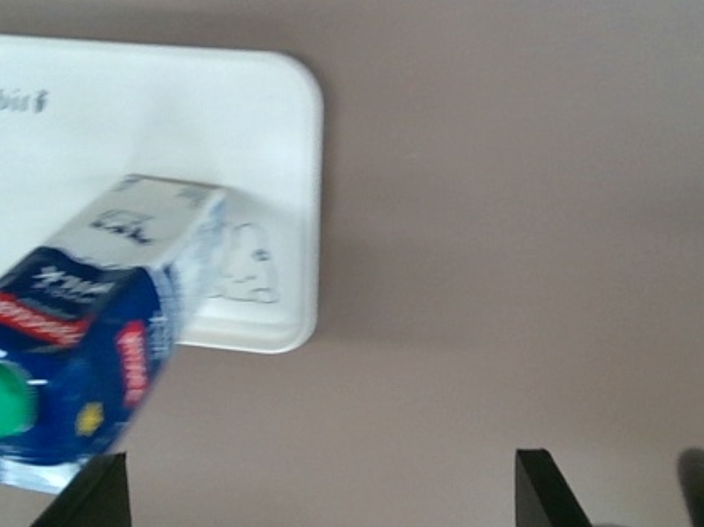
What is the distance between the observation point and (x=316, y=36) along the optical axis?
39.9cm

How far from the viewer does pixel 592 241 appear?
434 millimetres

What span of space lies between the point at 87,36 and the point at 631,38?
1.111 feet

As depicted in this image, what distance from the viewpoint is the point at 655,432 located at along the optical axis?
493 millimetres

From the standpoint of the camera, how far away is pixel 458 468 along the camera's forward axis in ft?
1.751

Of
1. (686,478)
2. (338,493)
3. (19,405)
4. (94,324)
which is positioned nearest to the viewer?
(686,478)

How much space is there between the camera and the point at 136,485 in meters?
0.589

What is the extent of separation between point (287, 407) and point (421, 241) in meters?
0.181

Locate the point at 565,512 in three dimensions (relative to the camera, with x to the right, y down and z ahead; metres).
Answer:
(0.039, 0.045, 0.121)

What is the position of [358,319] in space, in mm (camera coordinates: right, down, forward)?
(5, 40, 485)

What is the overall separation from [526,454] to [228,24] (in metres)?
0.342

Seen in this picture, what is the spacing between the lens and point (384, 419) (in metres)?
0.522

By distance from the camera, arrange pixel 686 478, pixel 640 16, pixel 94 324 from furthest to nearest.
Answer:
pixel 640 16, pixel 94 324, pixel 686 478

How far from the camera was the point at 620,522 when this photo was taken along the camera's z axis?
53.6 centimetres

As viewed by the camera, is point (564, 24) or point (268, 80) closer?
point (564, 24)

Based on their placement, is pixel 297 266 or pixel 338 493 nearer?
pixel 297 266

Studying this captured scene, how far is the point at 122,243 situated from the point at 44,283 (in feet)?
0.178

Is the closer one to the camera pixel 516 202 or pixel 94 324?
pixel 94 324

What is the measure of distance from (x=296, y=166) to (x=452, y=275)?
5.18 inches

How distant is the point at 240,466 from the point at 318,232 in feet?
0.757

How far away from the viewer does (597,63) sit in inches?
15.09

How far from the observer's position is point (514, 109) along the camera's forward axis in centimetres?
40.3

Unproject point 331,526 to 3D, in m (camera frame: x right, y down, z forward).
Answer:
(-0.017, 0.226, 0.580)
